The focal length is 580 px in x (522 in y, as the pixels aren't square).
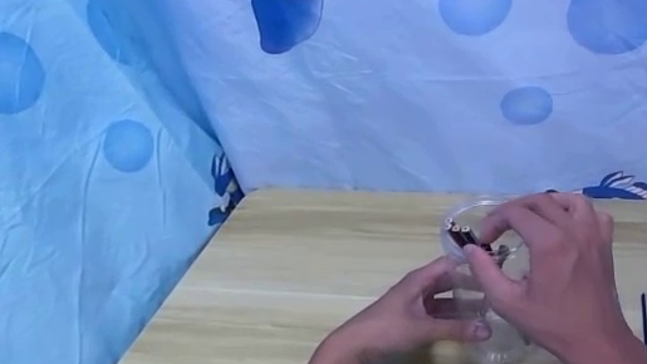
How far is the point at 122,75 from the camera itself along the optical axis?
0.69 meters

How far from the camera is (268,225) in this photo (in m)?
0.79

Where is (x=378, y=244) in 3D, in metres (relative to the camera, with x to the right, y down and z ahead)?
(0.065, 0.082, 0.709)

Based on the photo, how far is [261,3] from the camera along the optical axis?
0.64 metres

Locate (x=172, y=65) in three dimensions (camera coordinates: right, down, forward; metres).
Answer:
(-0.174, -0.159, 0.799)

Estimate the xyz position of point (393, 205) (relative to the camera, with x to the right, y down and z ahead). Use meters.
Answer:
(0.087, 0.033, 0.748)

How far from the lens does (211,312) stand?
69.1 centimetres

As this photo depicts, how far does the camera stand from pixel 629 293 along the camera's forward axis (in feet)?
1.74

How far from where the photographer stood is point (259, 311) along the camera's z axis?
67.3 centimetres

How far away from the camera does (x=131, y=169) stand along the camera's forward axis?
0.70 metres

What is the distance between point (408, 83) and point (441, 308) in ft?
0.89

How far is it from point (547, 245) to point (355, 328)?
0.20m

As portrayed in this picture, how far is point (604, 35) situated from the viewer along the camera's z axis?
523 millimetres

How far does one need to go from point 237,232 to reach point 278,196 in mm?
75

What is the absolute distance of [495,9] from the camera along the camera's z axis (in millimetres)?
547
